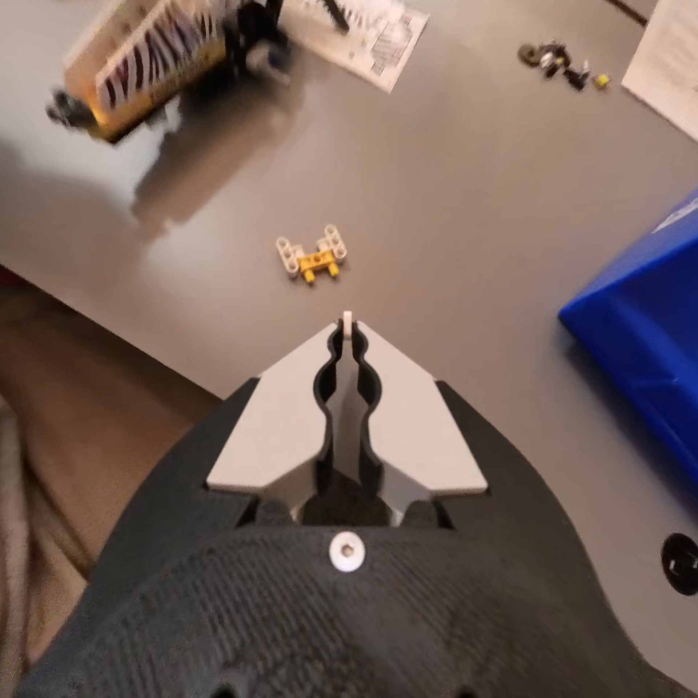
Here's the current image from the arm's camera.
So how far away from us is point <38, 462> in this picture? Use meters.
Depth: 0.186 m.
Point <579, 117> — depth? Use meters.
Roughly 0.275 m from the viewpoint.
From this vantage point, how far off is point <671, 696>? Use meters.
Estimated at 0.172 m.
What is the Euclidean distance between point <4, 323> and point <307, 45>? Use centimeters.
Somewhere around 30.3 cm.
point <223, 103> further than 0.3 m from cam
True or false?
False.
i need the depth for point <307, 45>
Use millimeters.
Looks like 229 mm.
